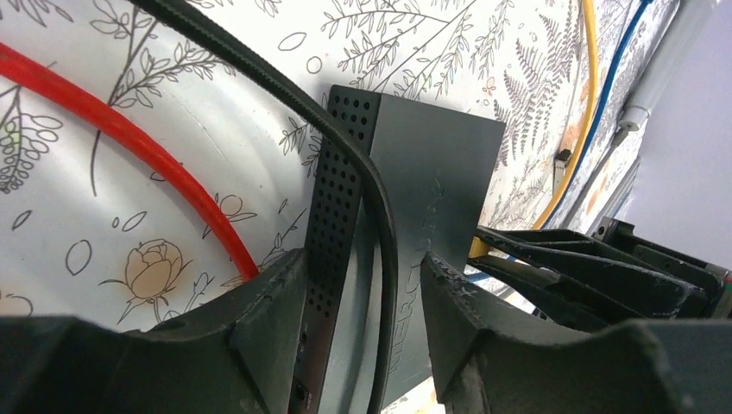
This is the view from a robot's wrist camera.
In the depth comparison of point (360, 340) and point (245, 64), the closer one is point (245, 64).
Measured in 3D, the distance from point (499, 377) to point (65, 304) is 4 inches.
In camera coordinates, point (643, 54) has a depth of 18 inches.
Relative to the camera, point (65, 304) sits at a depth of 4 inches.
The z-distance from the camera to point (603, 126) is 17 inches.
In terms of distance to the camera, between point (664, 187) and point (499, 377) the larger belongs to point (664, 187).
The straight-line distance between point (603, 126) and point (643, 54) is 5 inches.
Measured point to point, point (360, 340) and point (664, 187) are 32 inches apart.
